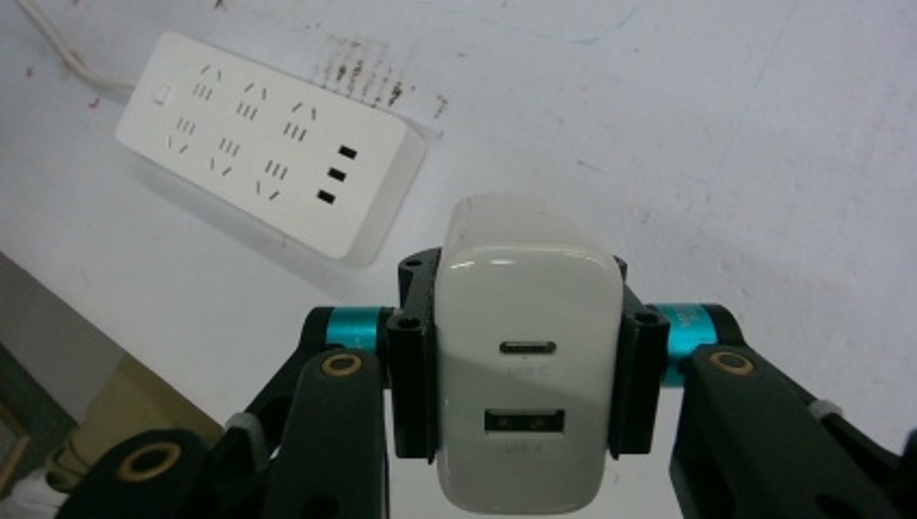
The answer for where the satin white plastic power strip is vertically in the image relative to the white charger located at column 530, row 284 is up.
If the robot picked up the white charger, it would carry it to the satin white plastic power strip by moving it to the left in the frame.
toward the satin white plastic power strip, the camera-relative depth direction for the white charger: farther
